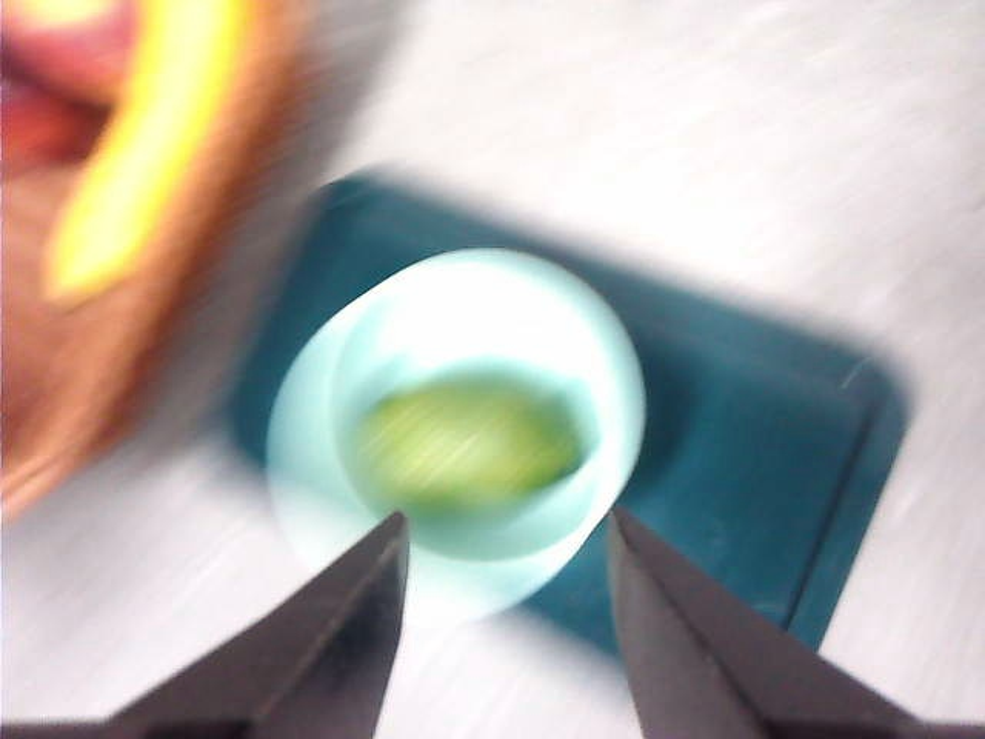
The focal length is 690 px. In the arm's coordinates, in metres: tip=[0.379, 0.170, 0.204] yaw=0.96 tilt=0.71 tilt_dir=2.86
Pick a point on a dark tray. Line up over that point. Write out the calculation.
Dark tray: pixel (774, 427)
Going straight down, the gripper lands at: (615, 559)
Error right in the image: about 0.065 m
Error up in the image: about 0.050 m
Image right, in the arm's axes = (cos(yaw), sin(yaw)) = (cos(0.96), sin(0.96)) = (0.574, 0.819)
Image up, in the arm's axes = (-sin(yaw), cos(yaw)) = (-0.819, 0.574)
Move = error right * image right + error up * image up = 0.065 * (0.574, 0.819) + 0.050 * (-0.819, 0.574) = (-0.004, 0.082) m
Goal = tip + move = (0.379, 0.170) + (-0.004, 0.082) = (0.375, 0.252) m
Length of the move = sqrt((-0.004)^2 + 0.082^2) = 0.082 m
Already lined up (within 0.02 m)? 0.082 >= 0.02, so no
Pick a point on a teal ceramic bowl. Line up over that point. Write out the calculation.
Teal ceramic bowl: pixel (473, 308)
Going straight down, the gripper lands at: (615, 559)
Error right in the image: about -0.044 m
Error up in the image: about 0.091 m
Image right, in the arm's axes = (cos(yaw), sin(yaw)) = (cos(0.96), sin(0.96)) = (0.574, 0.819)
Image up, in the arm's axes = (-sin(yaw), cos(yaw)) = (-0.819, 0.574)
Move = error right * image right + error up * image up = -0.044 * (0.574, 0.819) + 0.091 * (-0.819, 0.574) = (-0.100, 0.016) m
Goal = tip + move = (0.379, 0.170) + (-0.100, 0.016) = (0.279, 0.186) m
Length of the move = sqrt((-0.100)^2 + 0.016^2) = 0.101 m
Already lined up (within 0.02 m)? 0.101 >= 0.02, so no
